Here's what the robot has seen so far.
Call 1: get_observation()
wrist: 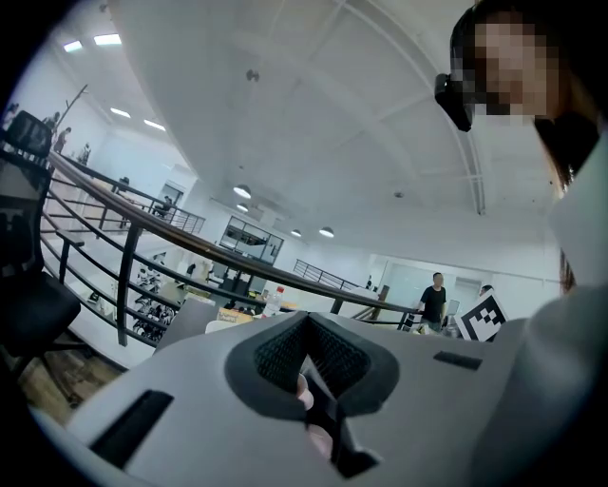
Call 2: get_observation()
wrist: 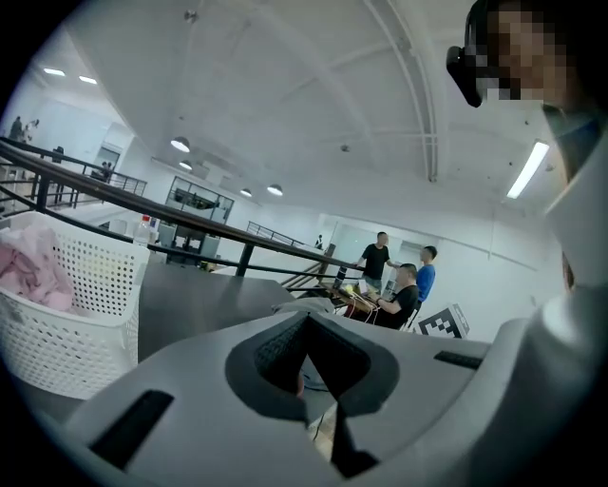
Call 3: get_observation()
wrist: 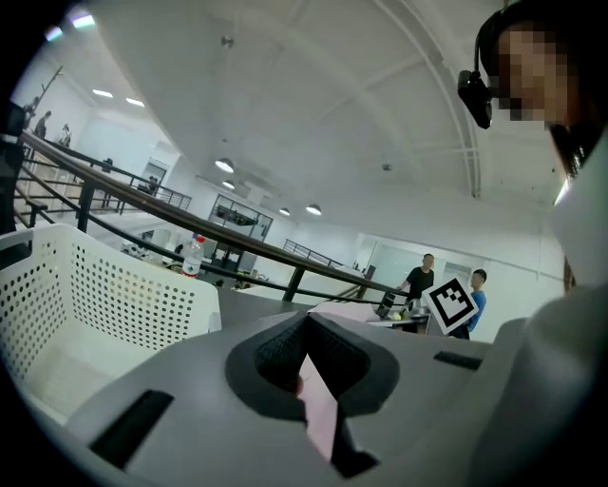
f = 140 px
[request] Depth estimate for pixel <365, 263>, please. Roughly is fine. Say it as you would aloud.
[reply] eighteen feet
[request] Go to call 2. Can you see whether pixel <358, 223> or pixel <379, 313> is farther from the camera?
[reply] pixel <358, 223>
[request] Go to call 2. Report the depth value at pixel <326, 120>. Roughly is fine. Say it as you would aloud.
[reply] nine feet
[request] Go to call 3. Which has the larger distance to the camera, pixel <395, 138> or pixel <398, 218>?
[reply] pixel <398, 218>
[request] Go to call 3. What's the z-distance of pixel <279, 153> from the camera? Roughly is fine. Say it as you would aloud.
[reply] thirteen feet
